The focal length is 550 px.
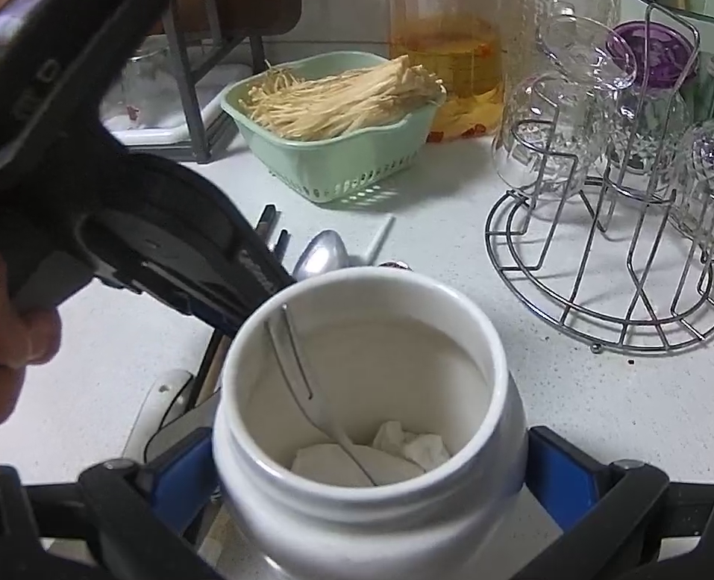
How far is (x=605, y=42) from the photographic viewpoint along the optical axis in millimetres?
275

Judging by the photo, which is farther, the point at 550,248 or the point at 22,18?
the point at 550,248

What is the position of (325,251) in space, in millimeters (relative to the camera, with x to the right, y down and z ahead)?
(-18, -22, 314)

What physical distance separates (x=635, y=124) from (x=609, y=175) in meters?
0.044

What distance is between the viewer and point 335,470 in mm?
148

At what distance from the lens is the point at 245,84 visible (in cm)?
40.6

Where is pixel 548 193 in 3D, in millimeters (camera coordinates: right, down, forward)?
(131, -67, 359)

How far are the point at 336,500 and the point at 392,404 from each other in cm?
6.3

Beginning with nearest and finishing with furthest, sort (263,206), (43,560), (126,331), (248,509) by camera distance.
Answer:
(43,560)
(248,509)
(126,331)
(263,206)

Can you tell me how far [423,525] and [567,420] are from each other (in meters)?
0.176

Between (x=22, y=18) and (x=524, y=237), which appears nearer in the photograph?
(x=22, y=18)

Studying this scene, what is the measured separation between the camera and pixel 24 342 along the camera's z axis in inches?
5.64

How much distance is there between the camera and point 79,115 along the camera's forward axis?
12.9 cm

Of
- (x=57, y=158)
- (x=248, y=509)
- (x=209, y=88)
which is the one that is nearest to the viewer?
(x=248, y=509)

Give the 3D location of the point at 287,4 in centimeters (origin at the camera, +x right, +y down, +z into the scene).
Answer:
(-5.9, -24.2, 42.1)

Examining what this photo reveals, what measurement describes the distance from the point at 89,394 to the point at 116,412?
2.3 centimetres

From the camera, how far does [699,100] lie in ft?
0.873

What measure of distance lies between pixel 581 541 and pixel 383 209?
329mm

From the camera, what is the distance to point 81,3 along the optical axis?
0.121m

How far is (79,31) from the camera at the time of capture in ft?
0.402

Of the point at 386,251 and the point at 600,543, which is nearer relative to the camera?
the point at 600,543

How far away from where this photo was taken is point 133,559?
6.1cm

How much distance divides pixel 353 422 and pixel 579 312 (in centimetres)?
19.3
